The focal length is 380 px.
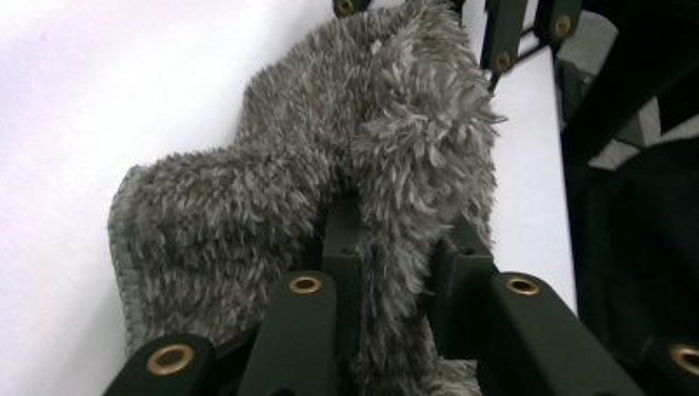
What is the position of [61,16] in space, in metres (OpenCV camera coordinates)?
(-0.152, -0.096, 0.200)

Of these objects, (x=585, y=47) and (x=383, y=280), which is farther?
(x=585, y=47)

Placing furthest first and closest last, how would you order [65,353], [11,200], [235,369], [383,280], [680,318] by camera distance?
1. [680,318]
2. [11,200]
3. [65,353]
4. [383,280]
5. [235,369]

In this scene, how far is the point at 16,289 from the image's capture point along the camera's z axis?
13.6 cm

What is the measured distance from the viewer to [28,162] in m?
0.16

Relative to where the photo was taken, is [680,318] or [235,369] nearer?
[235,369]

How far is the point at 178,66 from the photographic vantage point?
0.652 ft

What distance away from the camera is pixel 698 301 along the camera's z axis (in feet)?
0.77

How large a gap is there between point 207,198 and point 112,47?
0.494ft

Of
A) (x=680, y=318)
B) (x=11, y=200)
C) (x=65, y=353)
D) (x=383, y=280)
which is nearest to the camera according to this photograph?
(x=383, y=280)

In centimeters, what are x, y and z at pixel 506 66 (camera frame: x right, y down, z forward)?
(6.0, -5.0, 14.1)

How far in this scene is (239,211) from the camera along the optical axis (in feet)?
0.33

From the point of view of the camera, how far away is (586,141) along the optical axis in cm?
49.0

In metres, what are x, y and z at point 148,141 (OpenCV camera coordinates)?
(-0.092, -0.026, 0.174)

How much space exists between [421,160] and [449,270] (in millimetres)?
24

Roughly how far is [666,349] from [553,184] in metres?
0.17

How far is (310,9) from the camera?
241mm

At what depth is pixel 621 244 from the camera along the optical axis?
0.912ft

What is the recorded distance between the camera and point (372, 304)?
0.09 meters

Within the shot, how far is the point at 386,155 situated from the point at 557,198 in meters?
0.16

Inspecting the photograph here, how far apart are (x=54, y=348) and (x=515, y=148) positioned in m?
0.23

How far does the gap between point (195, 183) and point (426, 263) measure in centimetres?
6.5

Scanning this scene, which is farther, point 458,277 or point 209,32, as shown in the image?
point 209,32
